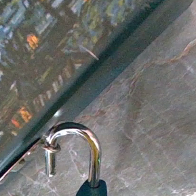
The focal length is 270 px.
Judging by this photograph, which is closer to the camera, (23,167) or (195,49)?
(195,49)

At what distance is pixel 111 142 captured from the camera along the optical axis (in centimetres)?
13.7

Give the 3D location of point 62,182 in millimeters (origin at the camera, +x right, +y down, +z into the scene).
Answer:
(-21, 48, 147)

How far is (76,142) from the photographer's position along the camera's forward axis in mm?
142

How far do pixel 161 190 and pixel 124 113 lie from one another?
0.045 metres

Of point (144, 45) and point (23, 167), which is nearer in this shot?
point (144, 45)

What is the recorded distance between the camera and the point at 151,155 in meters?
0.133

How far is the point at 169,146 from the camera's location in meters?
0.130

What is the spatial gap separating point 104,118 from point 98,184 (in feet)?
0.144

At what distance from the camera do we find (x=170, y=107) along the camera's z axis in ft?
0.419

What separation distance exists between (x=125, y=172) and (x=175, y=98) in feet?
0.150

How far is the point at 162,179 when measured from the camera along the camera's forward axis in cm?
13.3

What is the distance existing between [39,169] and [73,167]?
0.021 metres

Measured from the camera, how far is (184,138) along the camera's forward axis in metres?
0.128

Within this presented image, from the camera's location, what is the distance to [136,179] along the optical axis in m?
0.136

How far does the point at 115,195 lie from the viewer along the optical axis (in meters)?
0.140

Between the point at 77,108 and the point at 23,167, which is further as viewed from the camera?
the point at 23,167

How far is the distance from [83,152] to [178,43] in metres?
0.072

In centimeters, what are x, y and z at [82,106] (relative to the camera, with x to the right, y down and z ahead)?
(-0.8, 0.4, 13.3)

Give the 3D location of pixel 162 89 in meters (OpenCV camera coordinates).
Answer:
(0.030, -0.004, 0.128)

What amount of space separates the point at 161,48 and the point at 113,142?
0.170 ft
